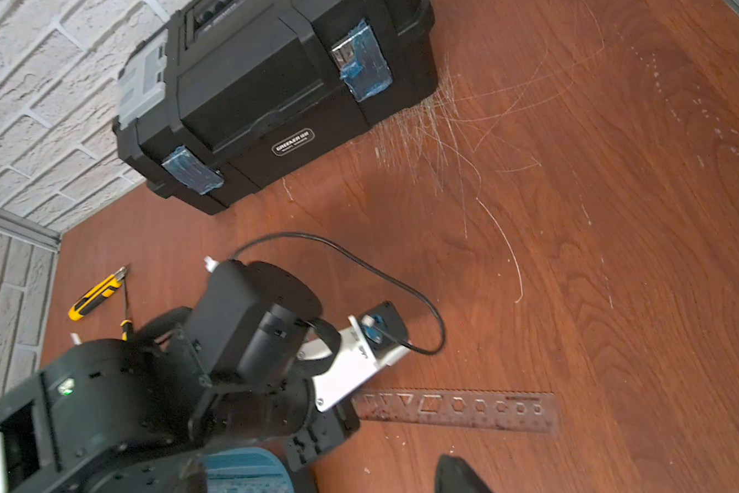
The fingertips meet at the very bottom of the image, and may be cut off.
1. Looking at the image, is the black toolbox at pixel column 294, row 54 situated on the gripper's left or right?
Left
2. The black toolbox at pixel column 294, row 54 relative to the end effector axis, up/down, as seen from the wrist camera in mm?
Up by 104 millimeters
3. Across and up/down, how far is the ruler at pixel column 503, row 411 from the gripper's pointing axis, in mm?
Right by 158 millimeters, down by 166 millimeters
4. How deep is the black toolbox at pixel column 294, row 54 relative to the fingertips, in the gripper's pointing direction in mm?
375 millimeters
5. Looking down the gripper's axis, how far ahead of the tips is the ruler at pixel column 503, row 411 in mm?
186 millimeters
